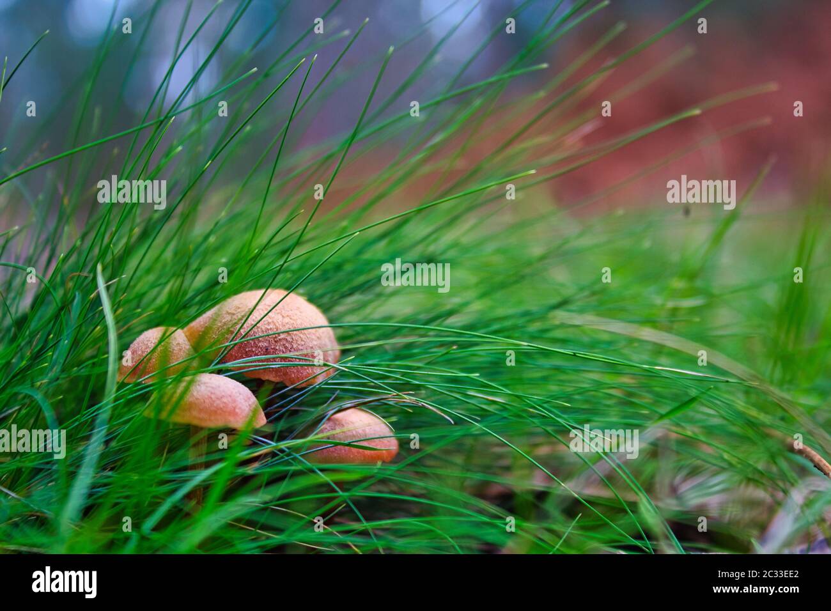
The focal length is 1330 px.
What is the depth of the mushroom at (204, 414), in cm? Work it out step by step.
Edges: (190, 466), (265, 415)
Actual span ≈ 1.8 cm
Span in the image = √((265 - 190)² + (466 - 415)²) = 91 px
Distance from the camera = focal length × actual span / span in the image = 1330 × 1.8 / 91 = 26.3 cm
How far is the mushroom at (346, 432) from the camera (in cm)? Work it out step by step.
Edges: (307, 453), (397, 453)
Actual span ≈ 1.9 cm
Span in the image = 397 - 307 = 90 px
Distance from the camera = focal length × actual span / span in the image = 1330 × 1.9 / 90 = 28.1 cm
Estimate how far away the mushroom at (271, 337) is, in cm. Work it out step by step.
Edges: (189, 324), (333, 372)
Actual span ≈ 3.3 cm
Span in the image = √((333 - 189)² + (372 - 324)²) = 152 px
Distance from the camera = focal length × actual span / span in the image = 1330 × 3.3 / 152 = 28.9 cm
